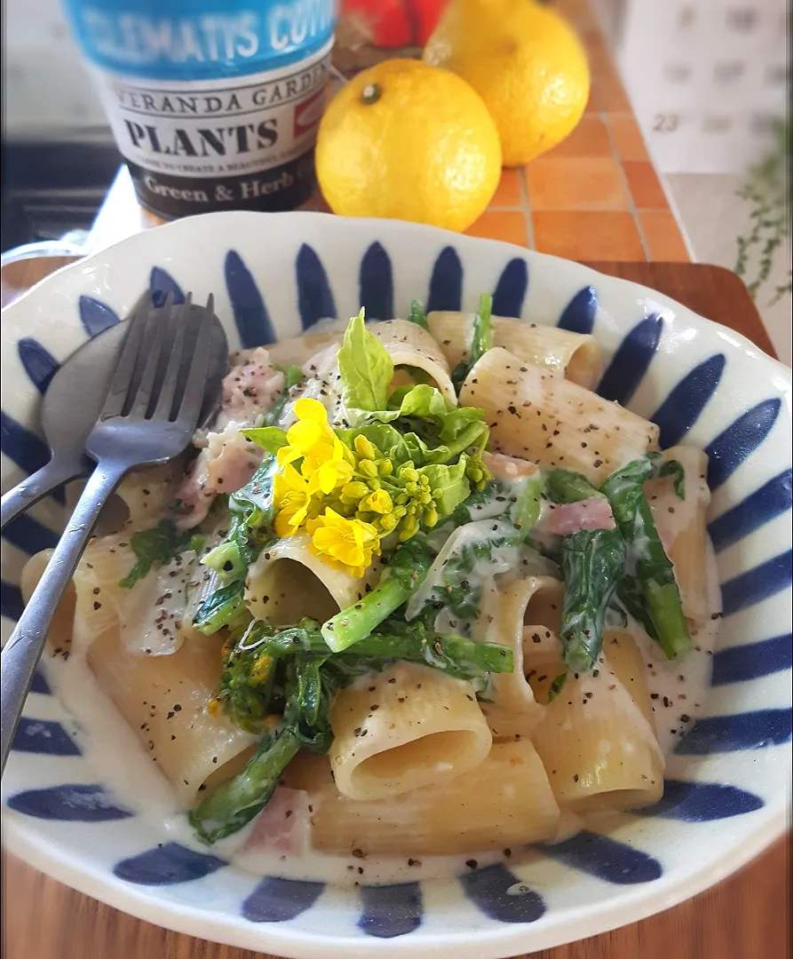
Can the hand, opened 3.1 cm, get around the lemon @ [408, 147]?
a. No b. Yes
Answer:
a
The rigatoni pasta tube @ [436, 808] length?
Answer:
6 cm
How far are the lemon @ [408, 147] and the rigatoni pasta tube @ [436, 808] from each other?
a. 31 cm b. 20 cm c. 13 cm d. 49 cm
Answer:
b
